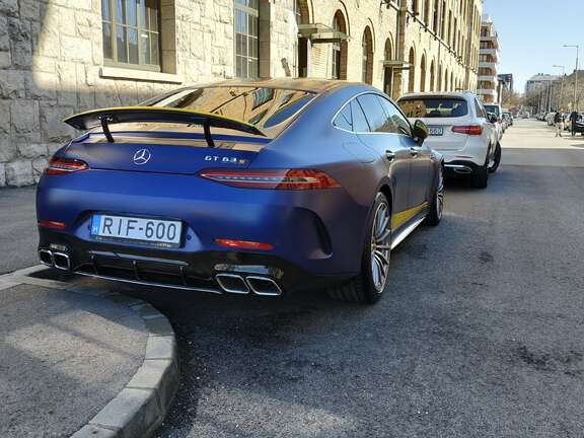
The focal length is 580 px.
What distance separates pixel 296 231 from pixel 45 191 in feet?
5.15

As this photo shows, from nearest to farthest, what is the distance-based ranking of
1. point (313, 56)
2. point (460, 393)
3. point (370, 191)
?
1. point (460, 393)
2. point (370, 191)
3. point (313, 56)

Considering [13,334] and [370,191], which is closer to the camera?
[13,334]

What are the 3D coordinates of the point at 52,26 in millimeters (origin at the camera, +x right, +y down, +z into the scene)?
(-3457, -2770, 8316)

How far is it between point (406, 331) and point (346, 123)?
1442 mm

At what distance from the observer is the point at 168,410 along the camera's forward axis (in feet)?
8.73

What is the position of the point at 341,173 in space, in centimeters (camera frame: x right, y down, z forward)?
(29, -27, 343)

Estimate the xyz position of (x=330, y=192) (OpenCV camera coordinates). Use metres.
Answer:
(0.22, -0.15, 3.29)

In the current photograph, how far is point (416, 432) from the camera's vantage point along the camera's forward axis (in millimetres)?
2516

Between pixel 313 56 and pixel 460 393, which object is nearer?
pixel 460 393

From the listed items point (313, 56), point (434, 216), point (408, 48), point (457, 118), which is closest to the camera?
point (434, 216)

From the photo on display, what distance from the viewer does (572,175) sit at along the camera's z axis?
42.9 feet

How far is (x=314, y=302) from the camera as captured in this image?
13.6ft

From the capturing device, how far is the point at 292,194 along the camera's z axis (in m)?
3.06

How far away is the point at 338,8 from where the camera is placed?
64.5 ft

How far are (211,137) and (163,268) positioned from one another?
768 millimetres

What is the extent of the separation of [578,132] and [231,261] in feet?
154

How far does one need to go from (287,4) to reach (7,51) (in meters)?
9.47

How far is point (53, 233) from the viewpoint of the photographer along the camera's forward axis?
3.44 m

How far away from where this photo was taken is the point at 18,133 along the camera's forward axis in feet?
26.1

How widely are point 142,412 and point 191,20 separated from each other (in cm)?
1017

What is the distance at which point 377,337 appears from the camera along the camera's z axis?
3.54 metres

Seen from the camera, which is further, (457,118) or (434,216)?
(457,118)
